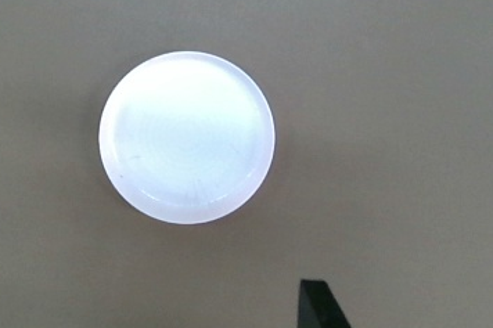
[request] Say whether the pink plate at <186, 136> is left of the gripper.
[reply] No.
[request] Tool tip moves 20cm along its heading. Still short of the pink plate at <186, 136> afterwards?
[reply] Yes.
